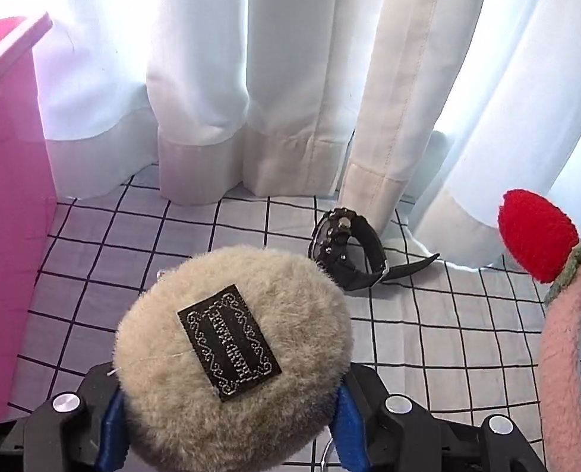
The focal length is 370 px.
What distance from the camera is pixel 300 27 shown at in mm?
239

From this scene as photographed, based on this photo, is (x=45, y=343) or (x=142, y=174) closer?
(x=45, y=343)

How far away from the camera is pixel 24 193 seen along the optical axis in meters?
0.214

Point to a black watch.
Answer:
(349, 254)

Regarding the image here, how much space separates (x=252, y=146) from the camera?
0.325m

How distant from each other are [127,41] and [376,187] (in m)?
0.244

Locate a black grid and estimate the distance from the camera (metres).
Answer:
(441, 338), 0.298 metres

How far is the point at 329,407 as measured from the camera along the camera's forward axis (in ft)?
0.293

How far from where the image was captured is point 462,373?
280 mm

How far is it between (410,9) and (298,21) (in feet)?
0.270

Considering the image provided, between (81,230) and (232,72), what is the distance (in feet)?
0.633

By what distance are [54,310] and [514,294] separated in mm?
454

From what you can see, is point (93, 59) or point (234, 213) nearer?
point (93, 59)

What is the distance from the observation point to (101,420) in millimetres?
68

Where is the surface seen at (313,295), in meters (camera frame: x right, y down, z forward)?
(0.006, 0.016, 0.094)

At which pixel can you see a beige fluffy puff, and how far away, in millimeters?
(233, 367), 79 millimeters

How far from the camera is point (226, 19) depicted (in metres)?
0.226

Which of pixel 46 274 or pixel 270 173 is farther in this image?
pixel 270 173

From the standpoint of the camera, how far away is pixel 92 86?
249 millimetres

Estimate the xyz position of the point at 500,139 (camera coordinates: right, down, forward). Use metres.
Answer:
(0.174, -0.077, 0.255)
